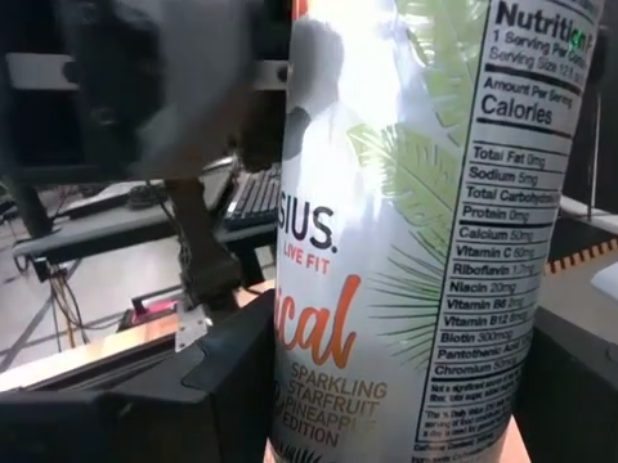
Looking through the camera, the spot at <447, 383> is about 68 millimetres away.
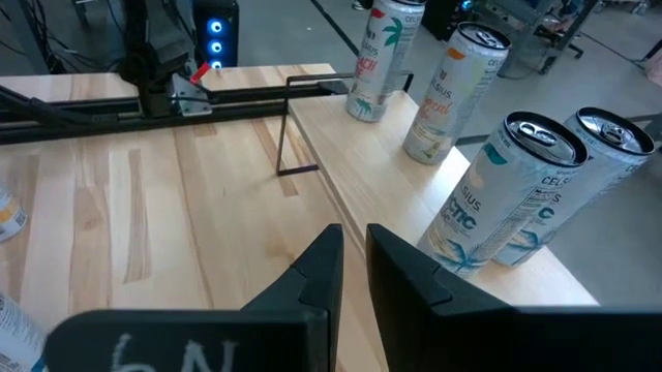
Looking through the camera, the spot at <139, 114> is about 580 millimetres away.
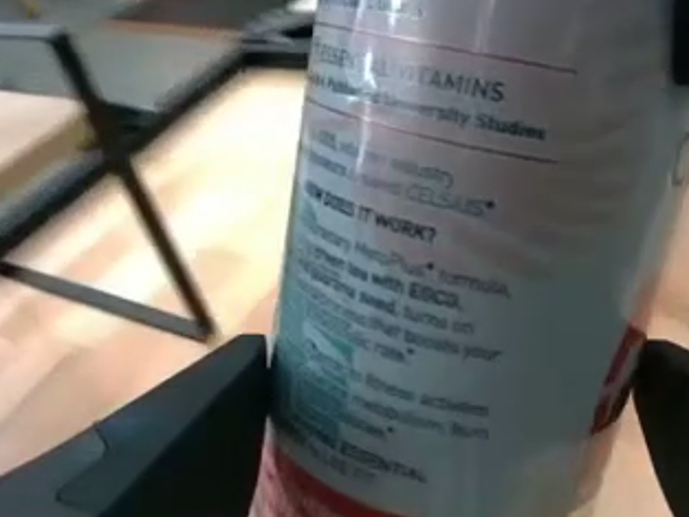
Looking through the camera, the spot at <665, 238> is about 89 millimetres away.
